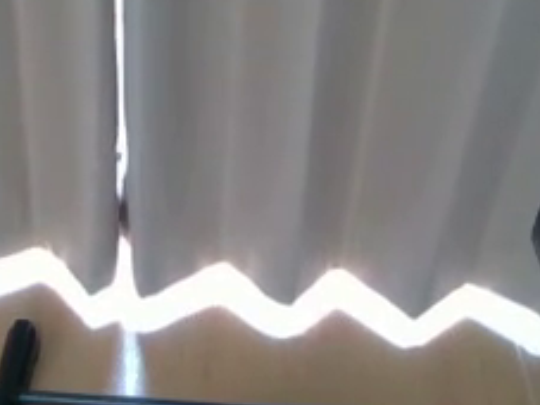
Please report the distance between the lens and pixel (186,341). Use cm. roughly 99.3 cm
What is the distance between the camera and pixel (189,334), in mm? roughly 1003 mm
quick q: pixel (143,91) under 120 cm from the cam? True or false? true
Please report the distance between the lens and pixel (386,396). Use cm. roughly 96.3 cm
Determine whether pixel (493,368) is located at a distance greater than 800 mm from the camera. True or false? true
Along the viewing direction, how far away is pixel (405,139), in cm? roughly 89.3 cm
